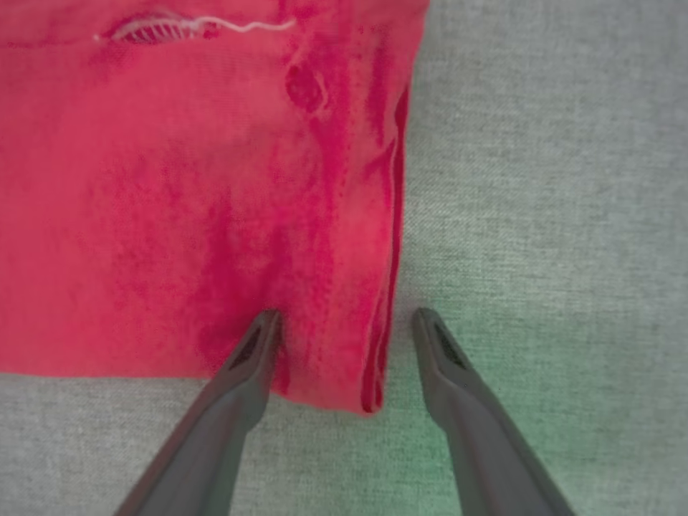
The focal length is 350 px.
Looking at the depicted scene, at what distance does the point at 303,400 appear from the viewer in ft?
0.32

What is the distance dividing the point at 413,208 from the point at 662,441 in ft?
0.33

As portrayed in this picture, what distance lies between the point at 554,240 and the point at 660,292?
0.114 ft

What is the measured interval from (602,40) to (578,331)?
0.09m

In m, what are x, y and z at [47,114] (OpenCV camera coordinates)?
(-0.084, -0.041, 0.095)

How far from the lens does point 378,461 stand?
10.0 cm

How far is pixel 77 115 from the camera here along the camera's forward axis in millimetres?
95

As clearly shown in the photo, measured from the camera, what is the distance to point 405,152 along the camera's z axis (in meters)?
0.10

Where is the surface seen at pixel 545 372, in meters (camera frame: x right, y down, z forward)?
(0.057, 0.032, 0.099)

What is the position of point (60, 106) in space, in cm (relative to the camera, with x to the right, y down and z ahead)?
(-8.0, -4.3, 9.5)

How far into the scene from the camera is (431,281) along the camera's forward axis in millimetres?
98

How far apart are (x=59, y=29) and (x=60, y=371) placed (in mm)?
98

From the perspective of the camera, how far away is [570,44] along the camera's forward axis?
0.330 feet

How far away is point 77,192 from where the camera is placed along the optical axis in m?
0.10

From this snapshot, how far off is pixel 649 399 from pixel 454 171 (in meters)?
0.09

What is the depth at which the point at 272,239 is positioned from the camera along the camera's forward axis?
0.10 metres

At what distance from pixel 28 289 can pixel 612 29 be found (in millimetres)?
187

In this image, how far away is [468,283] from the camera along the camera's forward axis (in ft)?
0.32
